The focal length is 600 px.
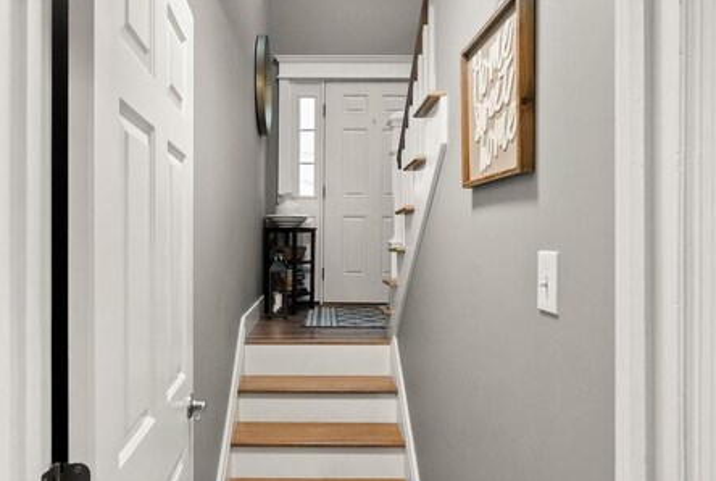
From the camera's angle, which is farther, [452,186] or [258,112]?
[258,112]

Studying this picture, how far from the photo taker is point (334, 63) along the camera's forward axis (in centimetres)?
530

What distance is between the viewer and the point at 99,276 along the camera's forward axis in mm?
852

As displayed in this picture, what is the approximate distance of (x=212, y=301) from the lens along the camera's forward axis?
7.72ft

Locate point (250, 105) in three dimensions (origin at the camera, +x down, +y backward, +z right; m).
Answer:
(-0.85, -3.78, -0.68)

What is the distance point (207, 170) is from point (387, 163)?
10.7ft

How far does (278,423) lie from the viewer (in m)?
2.90

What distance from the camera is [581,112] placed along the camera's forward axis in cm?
105

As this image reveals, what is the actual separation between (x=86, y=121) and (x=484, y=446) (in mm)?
1287

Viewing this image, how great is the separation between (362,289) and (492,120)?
3.96 meters

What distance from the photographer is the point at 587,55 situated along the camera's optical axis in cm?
103

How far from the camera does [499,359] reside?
1.50m

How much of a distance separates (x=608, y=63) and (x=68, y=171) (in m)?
0.82

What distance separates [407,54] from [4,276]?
200 inches

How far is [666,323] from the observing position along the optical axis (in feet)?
2.21

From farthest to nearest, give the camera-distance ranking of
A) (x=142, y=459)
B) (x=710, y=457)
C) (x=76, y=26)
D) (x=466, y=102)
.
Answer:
1. (x=466, y=102)
2. (x=142, y=459)
3. (x=76, y=26)
4. (x=710, y=457)

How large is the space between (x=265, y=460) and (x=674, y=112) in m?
2.42

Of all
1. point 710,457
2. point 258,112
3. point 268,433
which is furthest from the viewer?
point 258,112

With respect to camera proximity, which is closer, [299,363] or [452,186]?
[452,186]

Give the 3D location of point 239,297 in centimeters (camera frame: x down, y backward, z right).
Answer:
(31, -324, -65)

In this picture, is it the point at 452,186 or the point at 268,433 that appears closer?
the point at 452,186

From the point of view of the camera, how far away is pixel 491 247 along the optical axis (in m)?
1.57

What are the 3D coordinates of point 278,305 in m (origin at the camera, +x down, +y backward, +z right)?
(0.48, -4.36, -0.59)
